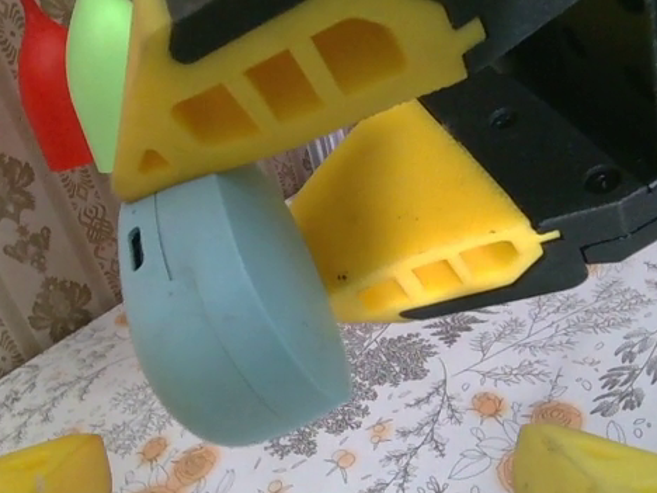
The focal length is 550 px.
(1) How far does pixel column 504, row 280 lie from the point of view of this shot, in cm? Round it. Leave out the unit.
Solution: 11
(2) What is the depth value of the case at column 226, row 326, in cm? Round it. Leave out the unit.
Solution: 8
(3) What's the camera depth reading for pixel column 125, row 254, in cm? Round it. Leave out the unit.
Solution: 9
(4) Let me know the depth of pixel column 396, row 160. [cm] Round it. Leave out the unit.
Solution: 12
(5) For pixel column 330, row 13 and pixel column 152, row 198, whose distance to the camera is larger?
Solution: pixel column 152, row 198
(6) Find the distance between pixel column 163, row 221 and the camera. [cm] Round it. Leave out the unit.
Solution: 9
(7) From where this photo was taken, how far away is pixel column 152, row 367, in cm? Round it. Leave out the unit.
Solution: 8
